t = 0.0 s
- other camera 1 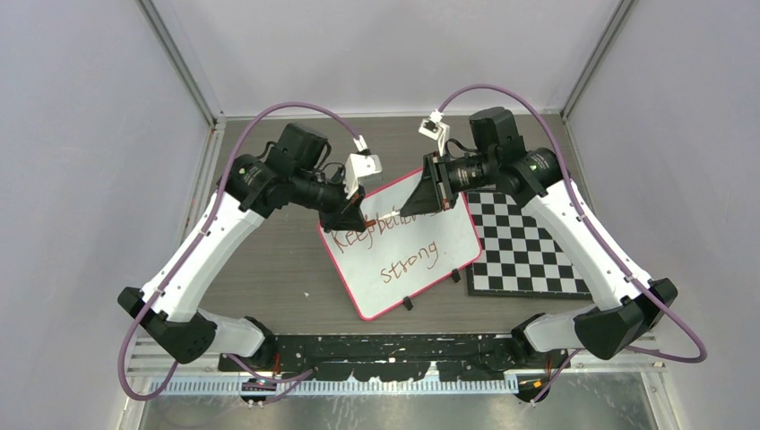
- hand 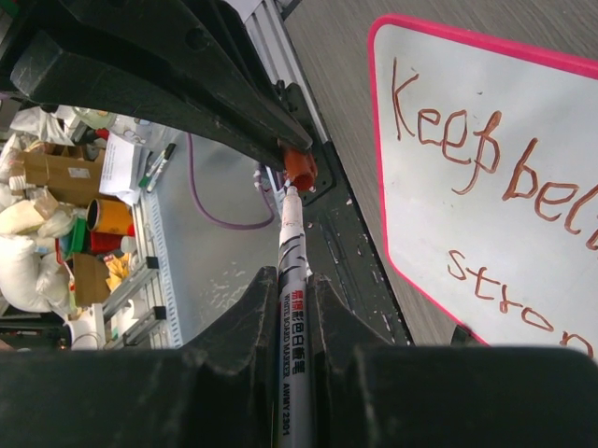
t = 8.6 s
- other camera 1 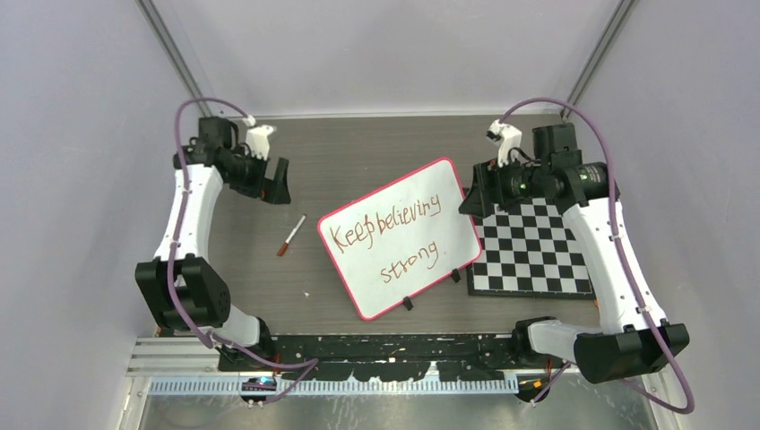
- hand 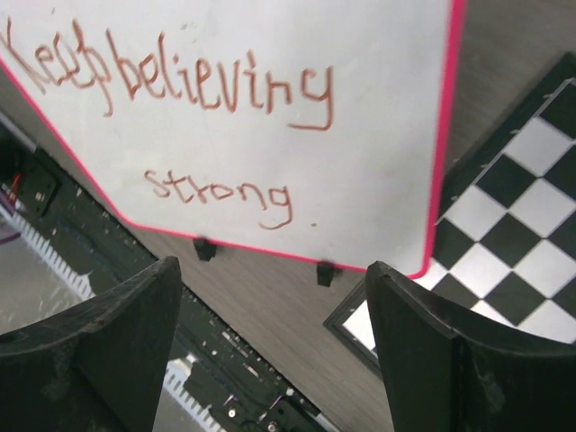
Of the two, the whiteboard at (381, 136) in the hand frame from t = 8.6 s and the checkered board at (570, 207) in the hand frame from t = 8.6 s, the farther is the checkered board.
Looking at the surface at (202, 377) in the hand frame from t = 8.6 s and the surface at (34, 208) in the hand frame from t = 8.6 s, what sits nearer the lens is the surface at (202, 377) in the hand frame from t = 8.6 s.
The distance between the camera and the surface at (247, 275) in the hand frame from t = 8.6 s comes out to 44.4 centimetres.
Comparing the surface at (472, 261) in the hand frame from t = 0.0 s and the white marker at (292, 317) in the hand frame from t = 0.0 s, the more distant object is the surface at (472, 261) in the hand frame from t = 0.0 s.
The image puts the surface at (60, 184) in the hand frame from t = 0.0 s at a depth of 284.5 centimetres.
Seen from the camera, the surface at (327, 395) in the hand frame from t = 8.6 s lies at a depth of 41.9 centimetres.
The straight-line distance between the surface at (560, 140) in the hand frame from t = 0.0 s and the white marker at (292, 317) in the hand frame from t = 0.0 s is 18.0 centimetres.
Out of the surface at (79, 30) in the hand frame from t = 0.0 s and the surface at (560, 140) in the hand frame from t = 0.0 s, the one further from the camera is the surface at (560, 140) in the hand frame from t = 0.0 s.
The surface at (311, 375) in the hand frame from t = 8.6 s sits 42.4 centimetres from the camera.
